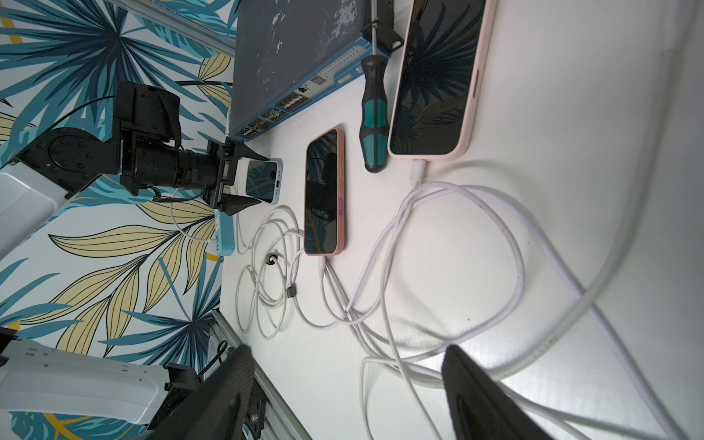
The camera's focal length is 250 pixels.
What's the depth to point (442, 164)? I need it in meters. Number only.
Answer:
0.209
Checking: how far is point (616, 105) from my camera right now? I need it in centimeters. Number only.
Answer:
13.4
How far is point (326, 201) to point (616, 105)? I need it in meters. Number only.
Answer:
0.248
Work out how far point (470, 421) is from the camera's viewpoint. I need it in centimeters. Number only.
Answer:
7.9
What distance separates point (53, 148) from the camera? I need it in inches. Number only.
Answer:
11.0
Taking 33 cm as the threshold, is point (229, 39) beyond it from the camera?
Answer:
Yes.
